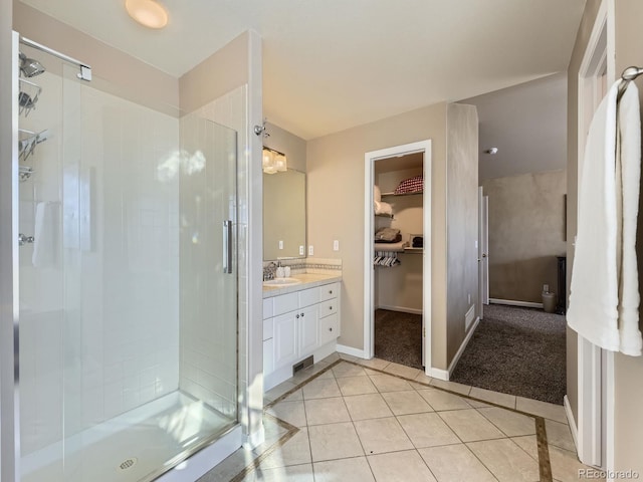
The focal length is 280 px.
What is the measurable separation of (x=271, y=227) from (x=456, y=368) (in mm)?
2278

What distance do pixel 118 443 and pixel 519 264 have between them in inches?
233

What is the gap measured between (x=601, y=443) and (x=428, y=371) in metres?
1.18

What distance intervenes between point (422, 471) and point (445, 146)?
2.34 metres

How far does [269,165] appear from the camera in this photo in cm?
278

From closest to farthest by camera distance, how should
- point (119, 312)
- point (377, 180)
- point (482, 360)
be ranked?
point (119, 312), point (482, 360), point (377, 180)

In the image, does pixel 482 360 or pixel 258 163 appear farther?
pixel 482 360

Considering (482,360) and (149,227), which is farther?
(482,360)

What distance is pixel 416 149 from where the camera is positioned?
2594mm

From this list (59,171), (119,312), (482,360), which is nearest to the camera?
(59,171)

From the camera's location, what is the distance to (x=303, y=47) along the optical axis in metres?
1.78

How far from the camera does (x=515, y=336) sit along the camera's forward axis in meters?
3.48

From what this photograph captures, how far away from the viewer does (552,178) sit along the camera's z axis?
479cm

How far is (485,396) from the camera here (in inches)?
86.3

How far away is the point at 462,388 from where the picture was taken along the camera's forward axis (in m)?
2.31

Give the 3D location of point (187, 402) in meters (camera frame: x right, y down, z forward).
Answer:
(-0.99, 1.19, 2.04)

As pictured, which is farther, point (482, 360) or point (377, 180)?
point (377, 180)

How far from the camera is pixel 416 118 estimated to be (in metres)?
2.61

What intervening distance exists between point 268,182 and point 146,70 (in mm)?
1279

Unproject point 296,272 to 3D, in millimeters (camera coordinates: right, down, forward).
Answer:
(-282, 363, 3182)

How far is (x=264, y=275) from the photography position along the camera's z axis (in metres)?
2.79

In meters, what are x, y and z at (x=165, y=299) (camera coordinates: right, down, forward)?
(-1.21, 0.46, 2.15)

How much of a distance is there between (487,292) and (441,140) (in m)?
3.92
